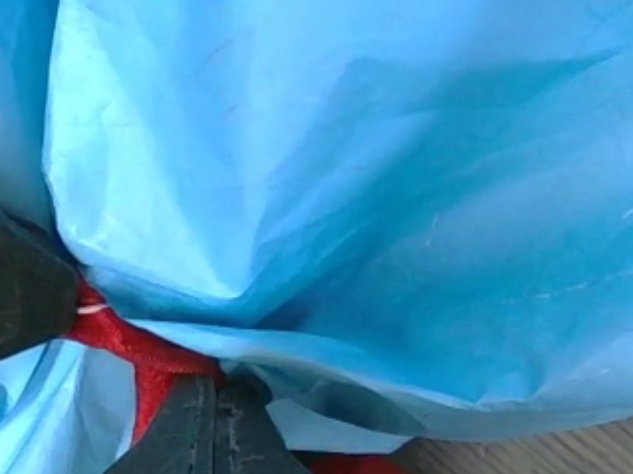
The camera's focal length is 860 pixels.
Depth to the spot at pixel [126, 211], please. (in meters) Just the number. 0.121
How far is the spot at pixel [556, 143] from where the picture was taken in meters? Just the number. 0.119
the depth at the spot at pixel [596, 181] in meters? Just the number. 0.117
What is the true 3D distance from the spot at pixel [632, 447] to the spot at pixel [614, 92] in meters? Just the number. 0.080
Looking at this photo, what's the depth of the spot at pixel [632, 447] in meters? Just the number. 0.166
